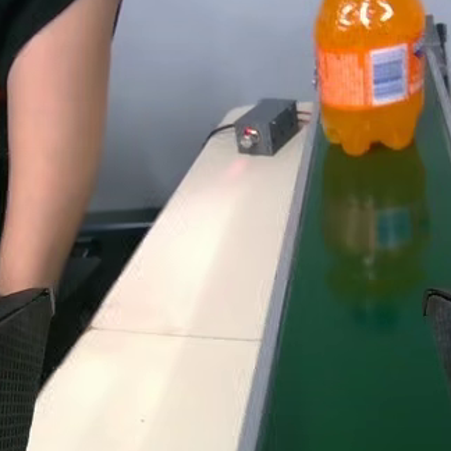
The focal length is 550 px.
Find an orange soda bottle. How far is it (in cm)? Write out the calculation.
Pixel: (372, 20)
Edge pixels: (316, 40), (422, 37)
Size in the image = √((422 - 316)² + (40 - 37)²) = 106 px
Actual size ≈ 6.5 cm
Depth = focal length × actual size / size in the image = 550 × 6.5 / 106 = 33.7 cm
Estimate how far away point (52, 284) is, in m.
0.50
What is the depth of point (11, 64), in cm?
42.9
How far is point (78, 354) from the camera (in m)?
0.39
